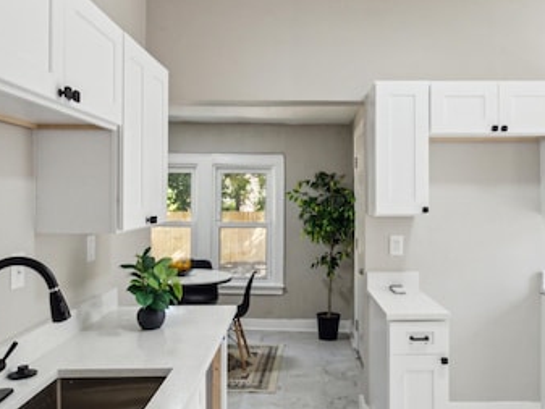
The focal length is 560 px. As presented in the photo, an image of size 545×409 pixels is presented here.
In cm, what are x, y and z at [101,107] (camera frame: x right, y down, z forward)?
(-59, -33, 194)

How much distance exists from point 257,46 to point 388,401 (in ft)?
7.20

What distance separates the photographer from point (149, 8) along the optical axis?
3501mm

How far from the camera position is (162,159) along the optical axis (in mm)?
2746

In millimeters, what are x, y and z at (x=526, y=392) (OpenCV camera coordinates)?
(1611, 1189, 3463)

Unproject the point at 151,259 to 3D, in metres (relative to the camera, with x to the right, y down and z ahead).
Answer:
(-0.54, 0.25, 2.52)

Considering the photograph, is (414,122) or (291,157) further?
(291,157)

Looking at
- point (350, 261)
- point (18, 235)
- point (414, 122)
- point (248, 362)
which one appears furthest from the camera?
point (350, 261)

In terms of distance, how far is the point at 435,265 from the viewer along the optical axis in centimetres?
350

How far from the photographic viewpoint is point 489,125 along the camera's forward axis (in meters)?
3.19

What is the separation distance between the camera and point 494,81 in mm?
3266

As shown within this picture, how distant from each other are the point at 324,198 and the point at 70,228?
4212 mm

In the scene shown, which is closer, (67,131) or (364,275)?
(67,131)

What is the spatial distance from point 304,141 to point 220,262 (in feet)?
5.69

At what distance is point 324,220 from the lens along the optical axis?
5.90 meters

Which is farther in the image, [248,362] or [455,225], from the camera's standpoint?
[248,362]

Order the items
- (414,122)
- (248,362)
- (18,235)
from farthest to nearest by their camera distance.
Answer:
1. (248,362)
2. (414,122)
3. (18,235)

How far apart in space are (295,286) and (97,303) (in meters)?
3.88

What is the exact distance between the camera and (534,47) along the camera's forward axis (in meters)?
3.42

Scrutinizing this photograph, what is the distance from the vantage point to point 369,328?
11.0 feet

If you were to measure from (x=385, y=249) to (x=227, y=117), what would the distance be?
314 centimetres

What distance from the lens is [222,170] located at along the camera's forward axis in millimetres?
6542

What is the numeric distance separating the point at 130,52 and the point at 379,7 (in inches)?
71.0
